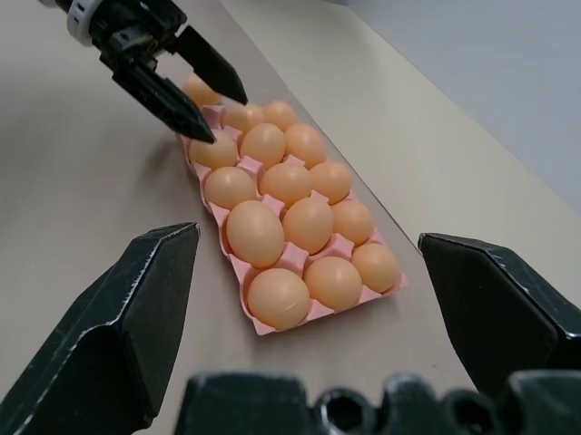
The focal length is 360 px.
1. In this image, which is closer: point 320,257 or point 487,382?
[A] point 320,257
[B] point 487,382
[B]
2. Identify whichever of point 281,111 and point 537,334 lies farther from the camera.
[A] point 537,334
[B] point 281,111
[B]
3. Depth-wise, point 226,287 or point 554,294: which comes first?
[A] point 554,294
[B] point 226,287
[A]
4. What's the range from the camera to point 201,211?
[A] 101 millimeters
[B] 173 millimeters
[C] 296 millimeters
[D] 507 millimeters
[C]
5. What distance is there between point 201,211 and point 537,334?
[A] 603 millimeters
[B] 398 millimeters
[C] 174 millimeters
[D] 263 millimeters
[D]
